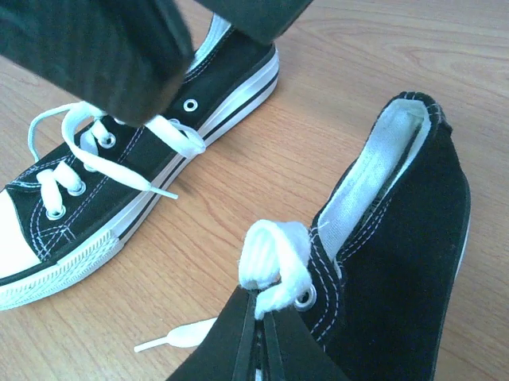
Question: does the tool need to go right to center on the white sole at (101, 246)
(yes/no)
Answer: No

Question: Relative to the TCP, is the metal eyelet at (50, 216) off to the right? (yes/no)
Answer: No

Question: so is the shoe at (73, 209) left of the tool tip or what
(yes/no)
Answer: Yes

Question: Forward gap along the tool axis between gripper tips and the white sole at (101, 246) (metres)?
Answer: Around 0.075 m

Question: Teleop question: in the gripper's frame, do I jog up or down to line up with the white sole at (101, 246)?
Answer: Down

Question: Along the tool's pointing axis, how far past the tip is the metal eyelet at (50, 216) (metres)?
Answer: Around 0.073 m

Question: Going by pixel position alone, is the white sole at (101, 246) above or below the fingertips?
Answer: Above

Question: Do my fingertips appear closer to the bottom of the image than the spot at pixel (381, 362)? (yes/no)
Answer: No

